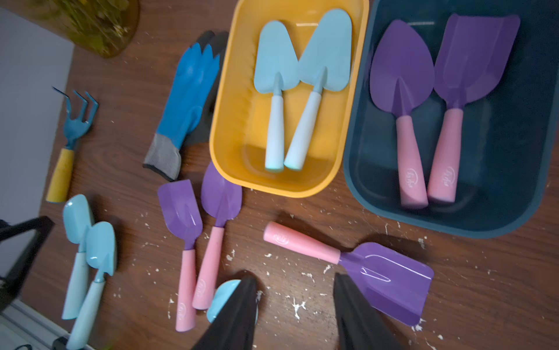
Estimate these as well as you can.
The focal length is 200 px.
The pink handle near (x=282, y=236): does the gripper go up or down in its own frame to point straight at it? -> down
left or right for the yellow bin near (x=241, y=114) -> left
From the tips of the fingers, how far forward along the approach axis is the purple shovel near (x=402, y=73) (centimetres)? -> 20.6 cm
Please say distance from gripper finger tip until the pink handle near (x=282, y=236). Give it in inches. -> 6.4 in
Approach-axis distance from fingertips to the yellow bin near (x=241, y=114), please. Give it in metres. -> 0.236 m
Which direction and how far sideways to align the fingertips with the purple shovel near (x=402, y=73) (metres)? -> 0.140 m to the right
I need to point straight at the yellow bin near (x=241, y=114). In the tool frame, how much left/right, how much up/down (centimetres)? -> 6.8 cm to the left, 3.3 cm up
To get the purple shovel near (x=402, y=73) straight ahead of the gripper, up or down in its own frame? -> up
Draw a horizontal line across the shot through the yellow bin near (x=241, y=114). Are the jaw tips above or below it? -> below
